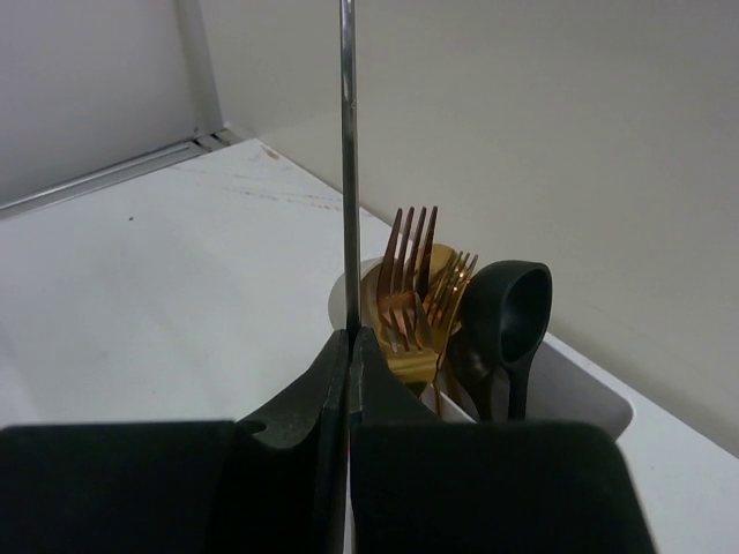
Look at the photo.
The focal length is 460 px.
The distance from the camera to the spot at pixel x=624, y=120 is 28.0 cm.
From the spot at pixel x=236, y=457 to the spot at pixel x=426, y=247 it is 18.3 cm.
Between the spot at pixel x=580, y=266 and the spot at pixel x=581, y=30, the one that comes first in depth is the spot at pixel x=581, y=30.
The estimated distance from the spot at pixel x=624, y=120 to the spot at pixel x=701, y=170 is 5.3 cm.
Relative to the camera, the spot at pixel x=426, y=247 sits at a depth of 21.2 cm.
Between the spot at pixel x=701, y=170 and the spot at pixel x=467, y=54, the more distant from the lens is the spot at pixel x=467, y=54.
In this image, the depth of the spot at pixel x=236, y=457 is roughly 3.4 cm.
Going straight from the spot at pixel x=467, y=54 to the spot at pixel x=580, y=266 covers 18.2 cm.
